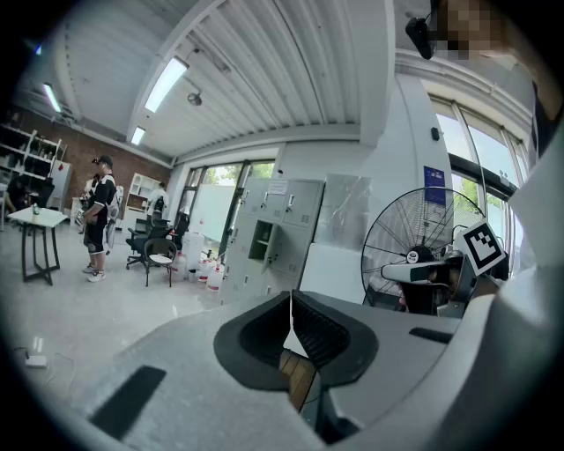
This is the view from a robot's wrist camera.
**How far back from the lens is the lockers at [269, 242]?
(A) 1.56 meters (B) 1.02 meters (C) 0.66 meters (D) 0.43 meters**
B

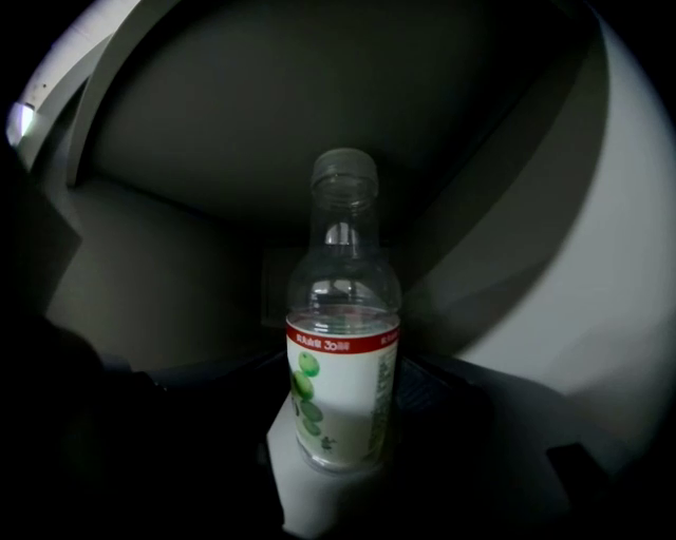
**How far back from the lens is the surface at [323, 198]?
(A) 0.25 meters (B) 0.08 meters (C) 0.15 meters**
B

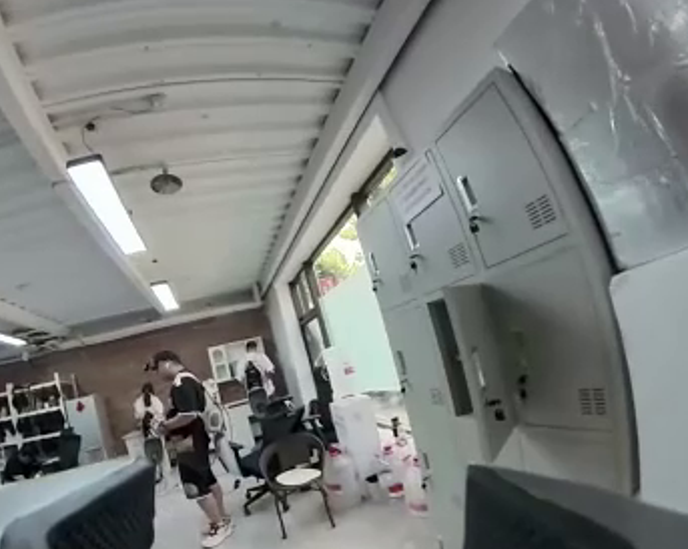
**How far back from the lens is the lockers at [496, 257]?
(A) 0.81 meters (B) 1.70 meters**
A

